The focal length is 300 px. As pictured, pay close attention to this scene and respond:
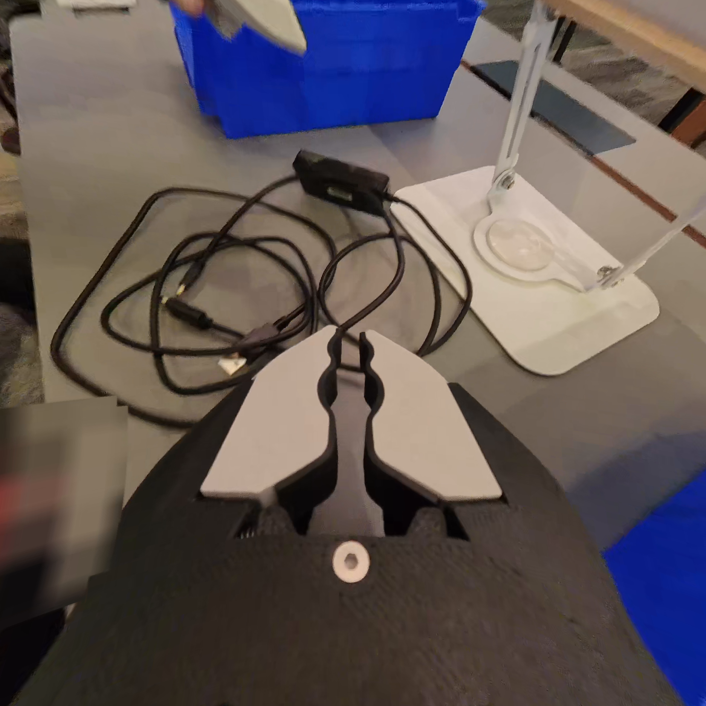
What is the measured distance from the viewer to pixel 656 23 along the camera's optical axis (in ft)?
0.43

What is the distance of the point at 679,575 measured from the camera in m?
0.12

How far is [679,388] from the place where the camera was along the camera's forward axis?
237 millimetres

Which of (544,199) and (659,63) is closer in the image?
(659,63)

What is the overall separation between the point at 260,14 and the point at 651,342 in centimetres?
35.5

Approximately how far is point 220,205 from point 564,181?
381 millimetres

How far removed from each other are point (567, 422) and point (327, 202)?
0.27 metres

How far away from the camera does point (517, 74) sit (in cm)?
21.4

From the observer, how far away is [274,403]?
0.09m

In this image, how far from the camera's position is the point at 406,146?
354 millimetres

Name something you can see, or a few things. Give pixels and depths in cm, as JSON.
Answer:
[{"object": "blue bin", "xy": [322, 66], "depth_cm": 28.8}, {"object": "black USB hub", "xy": [341, 184], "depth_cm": 25.6}, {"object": "grey table", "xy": [107, 125], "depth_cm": 31.3}]

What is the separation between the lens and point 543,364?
0.754 ft

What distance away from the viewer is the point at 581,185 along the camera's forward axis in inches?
13.84

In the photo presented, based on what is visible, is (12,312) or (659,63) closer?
(659,63)

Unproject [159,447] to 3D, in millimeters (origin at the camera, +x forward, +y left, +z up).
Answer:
(180, 115, -56)

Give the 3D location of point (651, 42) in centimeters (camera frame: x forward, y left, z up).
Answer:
(13.5, -13.3, 13.9)

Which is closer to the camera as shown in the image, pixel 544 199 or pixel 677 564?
pixel 677 564

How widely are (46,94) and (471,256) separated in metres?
0.49
